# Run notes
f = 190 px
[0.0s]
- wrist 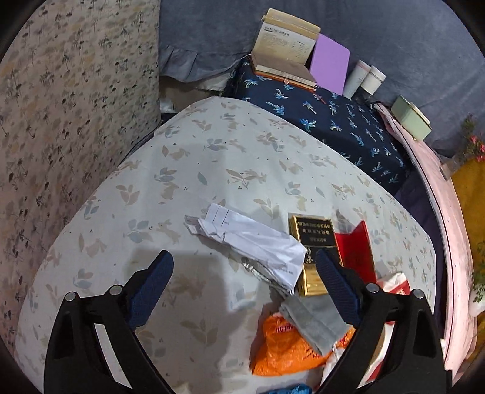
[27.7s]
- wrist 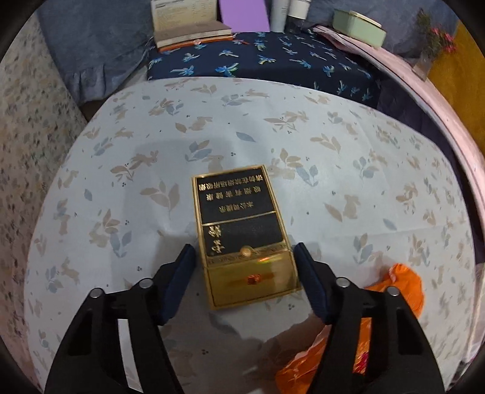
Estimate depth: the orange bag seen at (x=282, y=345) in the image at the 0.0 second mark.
I'd say 12.0 centimeters.

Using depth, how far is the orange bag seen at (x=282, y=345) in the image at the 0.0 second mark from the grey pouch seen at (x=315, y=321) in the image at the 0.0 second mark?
3.7 centimeters or so.

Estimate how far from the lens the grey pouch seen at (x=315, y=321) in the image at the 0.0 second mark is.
Estimated at 13.0 centimeters.

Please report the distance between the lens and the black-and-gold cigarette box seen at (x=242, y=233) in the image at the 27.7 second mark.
Roughly 11.4 centimeters.

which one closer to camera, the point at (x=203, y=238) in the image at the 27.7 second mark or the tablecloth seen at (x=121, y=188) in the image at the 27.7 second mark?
The point at (x=203, y=238) in the image at the 27.7 second mark, it seems.

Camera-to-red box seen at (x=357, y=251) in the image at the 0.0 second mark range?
About 19.2 centimeters.

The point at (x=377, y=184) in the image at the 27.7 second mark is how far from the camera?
15.2 centimeters.

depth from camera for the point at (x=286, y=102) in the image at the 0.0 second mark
Estimated at 41.9 centimeters.

